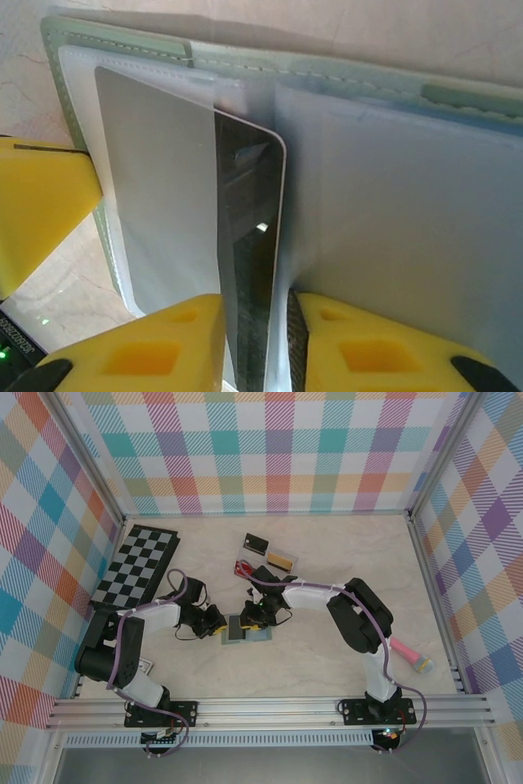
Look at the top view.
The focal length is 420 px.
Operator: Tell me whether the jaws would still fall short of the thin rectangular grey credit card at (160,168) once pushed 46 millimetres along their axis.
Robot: Nope
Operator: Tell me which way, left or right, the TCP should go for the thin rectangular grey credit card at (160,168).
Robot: left
